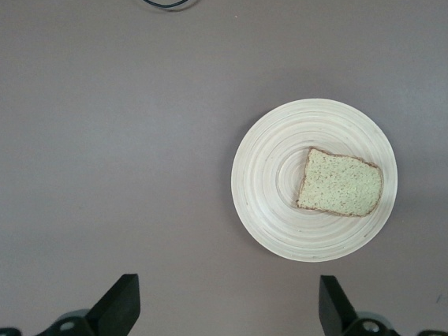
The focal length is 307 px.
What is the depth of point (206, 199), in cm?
60.9
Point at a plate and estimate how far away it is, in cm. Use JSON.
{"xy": [270, 190], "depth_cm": 58.7}
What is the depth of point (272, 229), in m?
0.584
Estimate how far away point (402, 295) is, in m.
0.611
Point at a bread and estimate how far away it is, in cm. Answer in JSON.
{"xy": [341, 193], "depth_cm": 56.2}
